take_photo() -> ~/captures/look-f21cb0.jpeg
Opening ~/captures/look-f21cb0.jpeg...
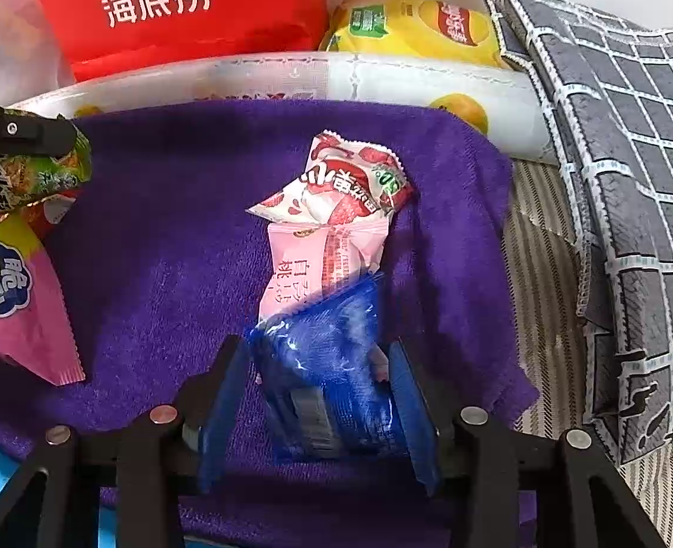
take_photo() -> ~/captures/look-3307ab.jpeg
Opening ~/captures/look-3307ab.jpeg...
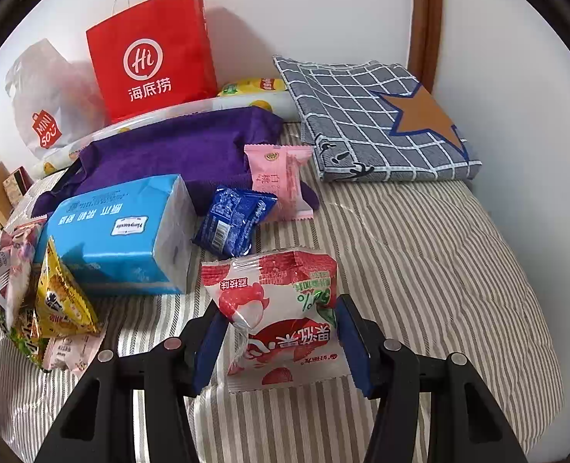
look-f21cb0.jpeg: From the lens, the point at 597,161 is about 12.4 centimetres away.
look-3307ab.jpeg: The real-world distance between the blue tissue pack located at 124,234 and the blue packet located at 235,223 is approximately 8.4 centimetres.
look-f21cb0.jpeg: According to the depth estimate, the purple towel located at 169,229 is 18.1 centimetres from the camera.
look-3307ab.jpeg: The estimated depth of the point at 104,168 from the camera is 30.0 centimetres.
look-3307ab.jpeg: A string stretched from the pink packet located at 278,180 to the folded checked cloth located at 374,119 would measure 21.5 centimetres.
